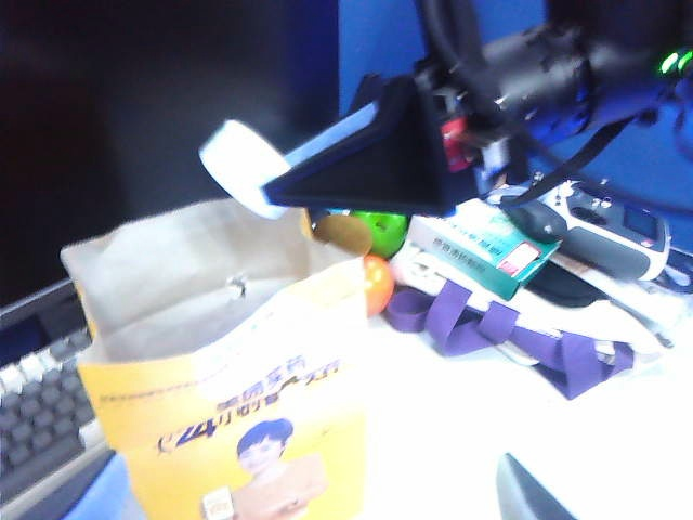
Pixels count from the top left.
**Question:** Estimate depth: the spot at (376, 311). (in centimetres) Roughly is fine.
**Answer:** 60

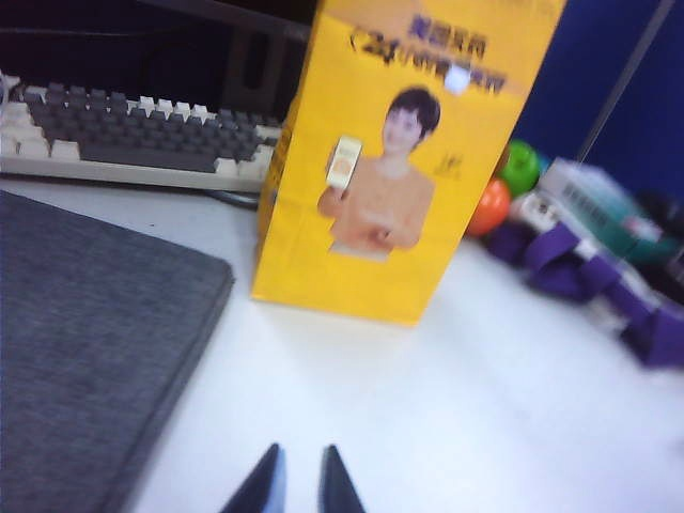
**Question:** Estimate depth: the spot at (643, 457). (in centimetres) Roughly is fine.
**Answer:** 38

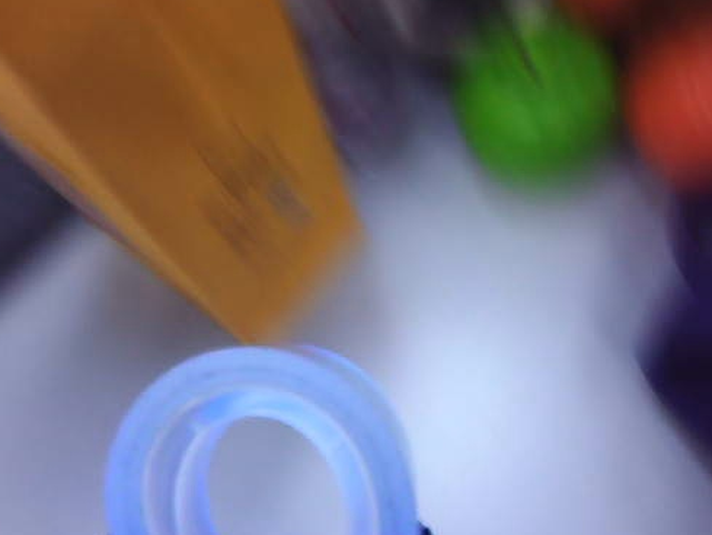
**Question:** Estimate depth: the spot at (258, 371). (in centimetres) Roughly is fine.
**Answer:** 12

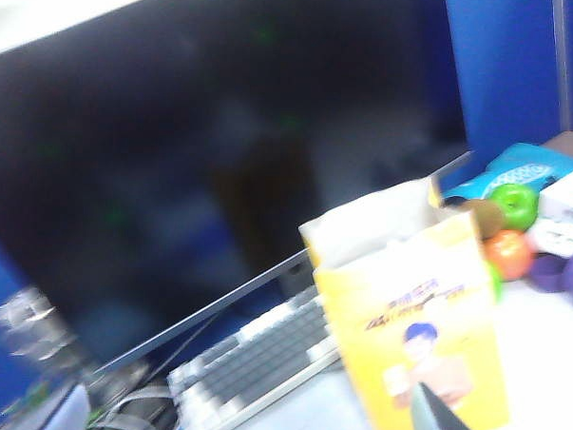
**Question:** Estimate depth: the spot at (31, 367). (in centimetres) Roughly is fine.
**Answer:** 59

